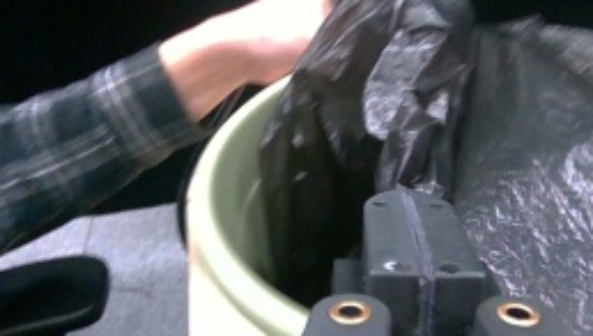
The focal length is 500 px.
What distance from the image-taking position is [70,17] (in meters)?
1.09

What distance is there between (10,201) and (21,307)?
4.54 inches

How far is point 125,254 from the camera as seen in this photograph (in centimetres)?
154.5

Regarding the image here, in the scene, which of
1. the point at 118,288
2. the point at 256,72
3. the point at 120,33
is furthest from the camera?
the point at 118,288

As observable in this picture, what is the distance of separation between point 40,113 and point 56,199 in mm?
63

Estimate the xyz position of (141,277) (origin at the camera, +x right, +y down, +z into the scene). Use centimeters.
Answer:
(-43.1, 30.9, 144.9)

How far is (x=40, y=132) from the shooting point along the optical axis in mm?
386

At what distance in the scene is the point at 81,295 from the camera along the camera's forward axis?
0.45 m

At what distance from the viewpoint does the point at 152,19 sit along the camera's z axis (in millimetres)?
1102

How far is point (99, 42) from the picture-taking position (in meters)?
1.13

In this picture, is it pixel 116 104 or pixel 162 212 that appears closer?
pixel 116 104

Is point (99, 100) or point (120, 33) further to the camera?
point (120, 33)

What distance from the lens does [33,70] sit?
1.16 m

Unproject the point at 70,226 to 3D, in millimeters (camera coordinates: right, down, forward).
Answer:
(-733, 195, 1717)

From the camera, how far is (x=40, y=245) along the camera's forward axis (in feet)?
5.48

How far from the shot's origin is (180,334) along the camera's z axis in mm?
1250

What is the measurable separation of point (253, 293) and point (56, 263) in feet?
1.30

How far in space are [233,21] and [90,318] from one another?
10.99 inches

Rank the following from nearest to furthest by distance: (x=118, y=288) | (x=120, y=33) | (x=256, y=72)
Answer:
(x=256, y=72) < (x=120, y=33) < (x=118, y=288)

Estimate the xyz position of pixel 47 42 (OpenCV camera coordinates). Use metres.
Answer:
(-0.517, -0.261, 1.123)

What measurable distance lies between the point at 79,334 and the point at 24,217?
106.1 centimetres

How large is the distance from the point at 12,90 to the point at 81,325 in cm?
90.9

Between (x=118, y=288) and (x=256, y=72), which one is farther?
(x=118, y=288)
